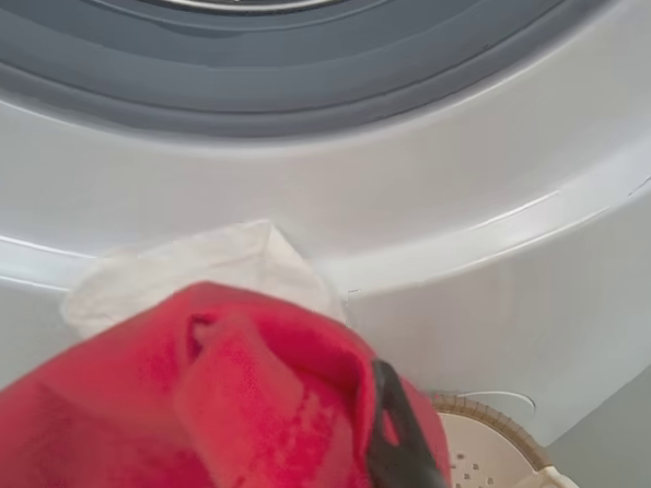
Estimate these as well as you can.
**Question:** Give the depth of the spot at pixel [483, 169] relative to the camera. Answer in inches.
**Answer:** 9.3 in

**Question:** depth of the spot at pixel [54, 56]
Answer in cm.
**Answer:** 20.2 cm

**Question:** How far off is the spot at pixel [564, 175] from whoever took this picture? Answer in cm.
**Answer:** 23.3 cm

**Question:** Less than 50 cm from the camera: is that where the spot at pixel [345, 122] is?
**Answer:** Yes

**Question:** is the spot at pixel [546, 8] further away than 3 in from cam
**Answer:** Yes

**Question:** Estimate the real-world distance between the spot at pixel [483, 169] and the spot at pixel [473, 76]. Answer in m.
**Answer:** 0.040 m

